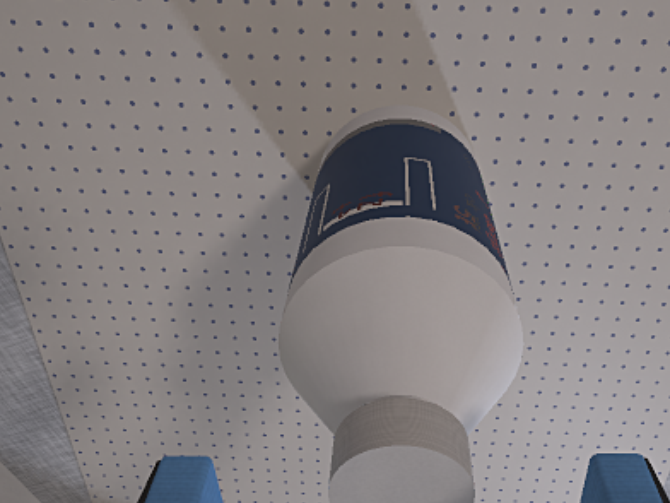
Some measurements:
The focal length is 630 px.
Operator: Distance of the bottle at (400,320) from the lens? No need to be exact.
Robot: 14 centimetres
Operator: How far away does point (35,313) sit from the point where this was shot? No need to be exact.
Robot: 31 centimetres
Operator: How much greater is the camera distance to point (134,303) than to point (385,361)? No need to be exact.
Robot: 16 centimetres
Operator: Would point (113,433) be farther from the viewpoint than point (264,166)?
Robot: yes
